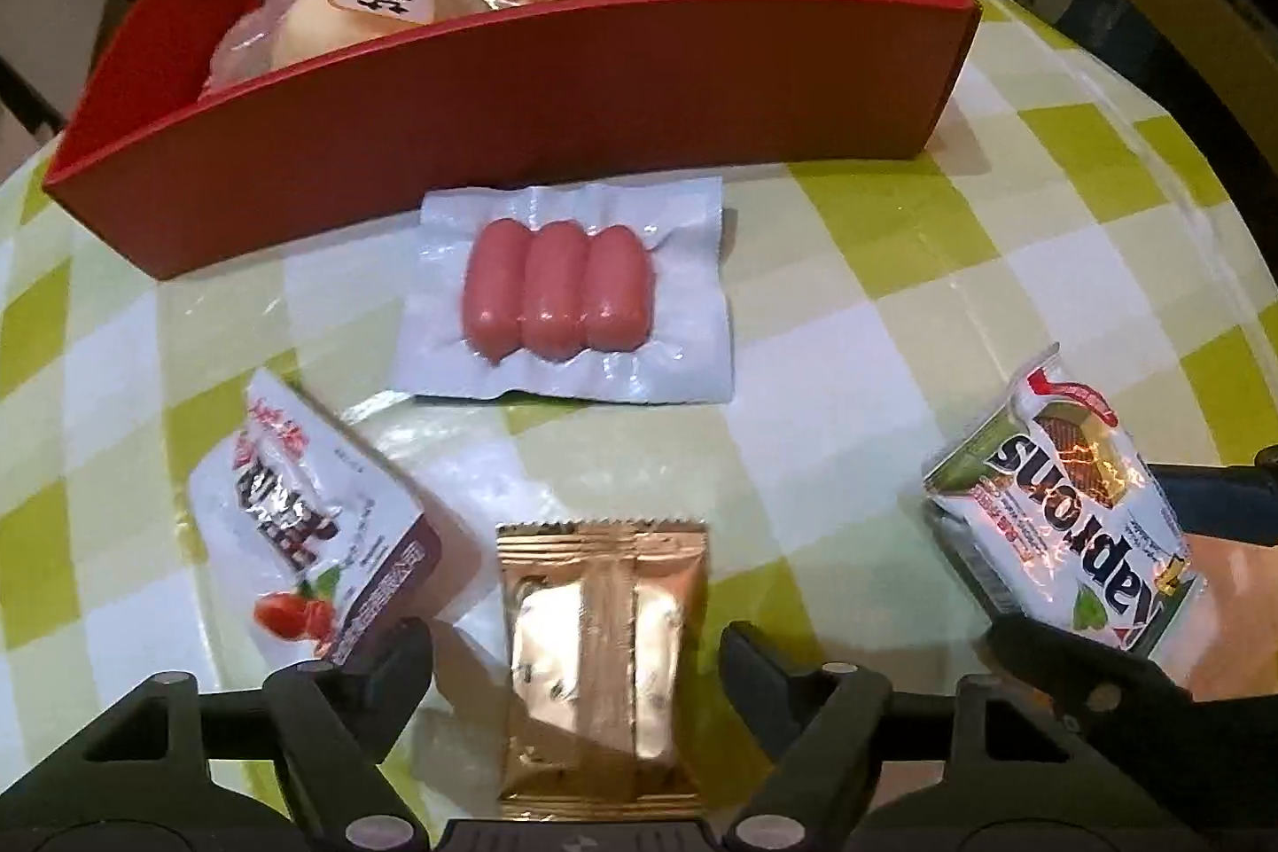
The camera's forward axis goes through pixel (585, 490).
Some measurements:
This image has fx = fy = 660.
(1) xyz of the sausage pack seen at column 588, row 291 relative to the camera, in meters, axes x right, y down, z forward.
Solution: (0.003, -0.050, 0.168)
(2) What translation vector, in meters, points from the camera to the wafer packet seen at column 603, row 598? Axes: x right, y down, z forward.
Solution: (0.006, 0.026, 0.148)
